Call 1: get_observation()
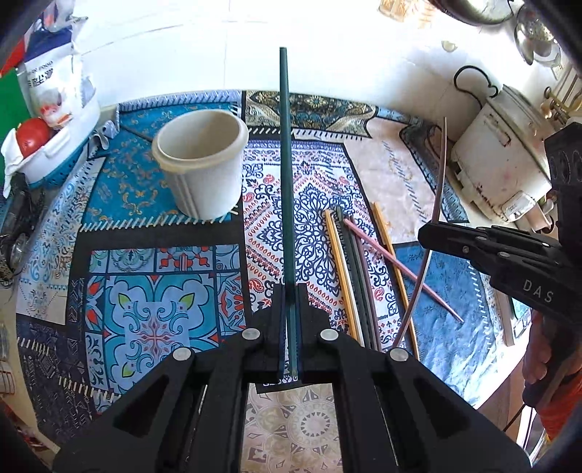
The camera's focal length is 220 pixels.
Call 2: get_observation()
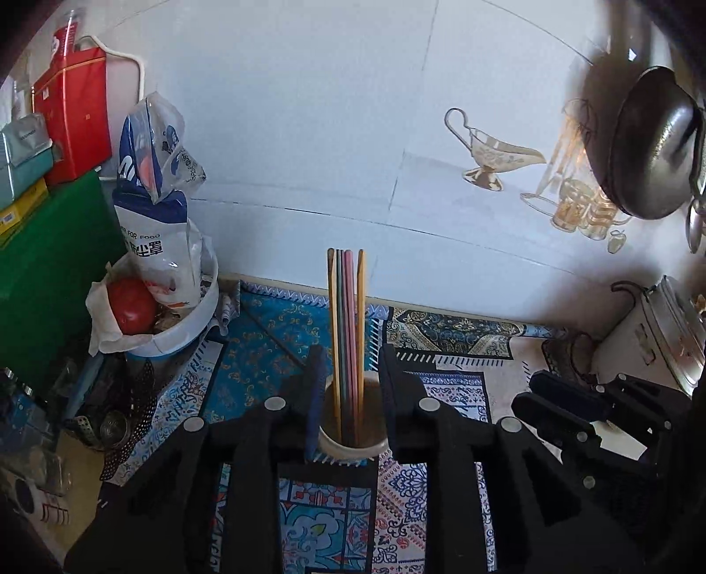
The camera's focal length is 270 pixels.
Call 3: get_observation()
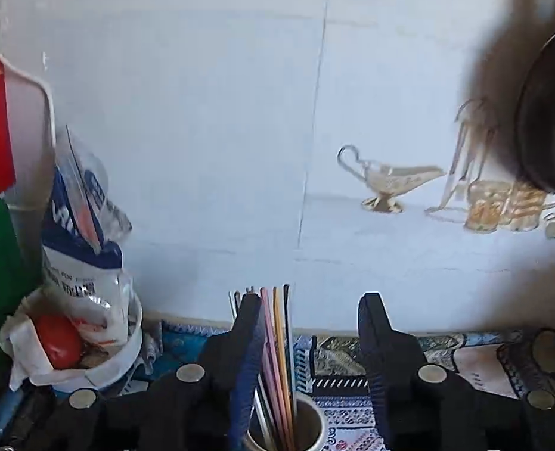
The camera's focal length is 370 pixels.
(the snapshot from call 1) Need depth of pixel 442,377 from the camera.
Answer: Depth: 19.9 centimetres.
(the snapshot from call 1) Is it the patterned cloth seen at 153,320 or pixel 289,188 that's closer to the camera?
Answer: Pixel 289,188 is nearer.
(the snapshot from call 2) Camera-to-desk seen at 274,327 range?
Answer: Close to 40.4 centimetres.
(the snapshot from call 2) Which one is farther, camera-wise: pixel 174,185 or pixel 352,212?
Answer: Pixel 352,212, by depth.
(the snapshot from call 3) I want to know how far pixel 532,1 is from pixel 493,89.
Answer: Roughly 13.0 centimetres in a straight line.
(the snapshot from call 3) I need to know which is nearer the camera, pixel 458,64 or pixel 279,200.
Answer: Pixel 458,64, by the look of it.
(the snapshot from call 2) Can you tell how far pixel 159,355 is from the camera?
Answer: The depth is 26.8 centimetres.
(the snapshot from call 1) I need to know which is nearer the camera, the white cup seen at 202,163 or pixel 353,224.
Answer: The white cup seen at 202,163 is closest.
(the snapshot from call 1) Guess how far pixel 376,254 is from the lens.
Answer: Approximately 26.8 centimetres.
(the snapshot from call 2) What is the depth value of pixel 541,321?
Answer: Roughly 42.1 centimetres.
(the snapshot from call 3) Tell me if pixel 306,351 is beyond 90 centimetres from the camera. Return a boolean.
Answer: False
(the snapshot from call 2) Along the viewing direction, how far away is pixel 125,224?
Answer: Close to 19.8 centimetres.
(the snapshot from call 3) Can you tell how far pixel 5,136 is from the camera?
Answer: 40.8 centimetres.
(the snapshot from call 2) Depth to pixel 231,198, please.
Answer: 32.0 centimetres from the camera.
